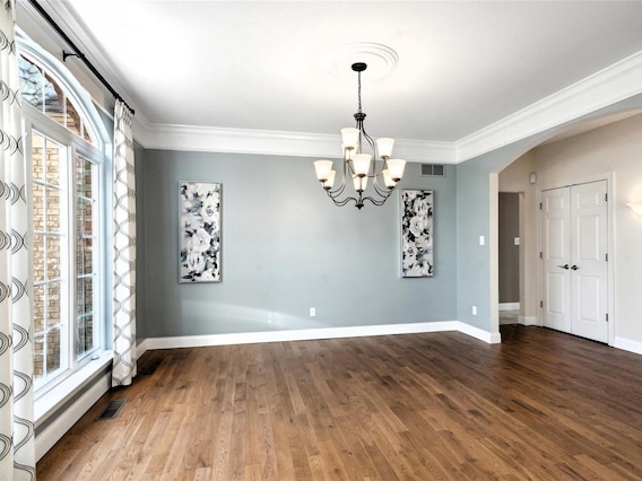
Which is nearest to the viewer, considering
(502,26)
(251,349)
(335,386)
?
(502,26)

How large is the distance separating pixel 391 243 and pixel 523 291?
2.49 metres

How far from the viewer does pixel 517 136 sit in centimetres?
405

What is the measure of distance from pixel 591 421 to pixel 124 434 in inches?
132

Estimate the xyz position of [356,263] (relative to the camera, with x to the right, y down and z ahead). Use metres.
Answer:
(0.51, 0.33, 4.98)

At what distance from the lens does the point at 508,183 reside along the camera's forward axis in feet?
18.2

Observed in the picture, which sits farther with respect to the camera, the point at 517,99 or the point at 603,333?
the point at 603,333

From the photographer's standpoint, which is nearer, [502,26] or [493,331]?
[502,26]

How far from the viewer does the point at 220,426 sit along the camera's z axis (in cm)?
254

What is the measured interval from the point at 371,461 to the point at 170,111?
12.7 feet

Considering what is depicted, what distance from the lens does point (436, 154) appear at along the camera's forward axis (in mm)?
5189

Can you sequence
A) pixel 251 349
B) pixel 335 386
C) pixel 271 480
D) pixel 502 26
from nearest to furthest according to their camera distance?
pixel 271 480 → pixel 502 26 → pixel 335 386 → pixel 251 349

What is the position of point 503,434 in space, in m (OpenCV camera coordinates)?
(1.25, 1.33, 2.37)

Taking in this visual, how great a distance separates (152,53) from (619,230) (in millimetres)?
5461

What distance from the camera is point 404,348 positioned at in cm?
438

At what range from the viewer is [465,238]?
16.8 feet

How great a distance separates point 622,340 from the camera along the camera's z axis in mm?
4242

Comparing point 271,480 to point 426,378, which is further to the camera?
point 426,378

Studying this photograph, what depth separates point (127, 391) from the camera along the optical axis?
318 centimetres

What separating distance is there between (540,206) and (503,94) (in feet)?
9.13

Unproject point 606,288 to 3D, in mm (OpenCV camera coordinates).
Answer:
(3711, 625, 4454)

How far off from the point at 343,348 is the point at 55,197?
333cm

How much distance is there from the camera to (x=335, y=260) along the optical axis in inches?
193
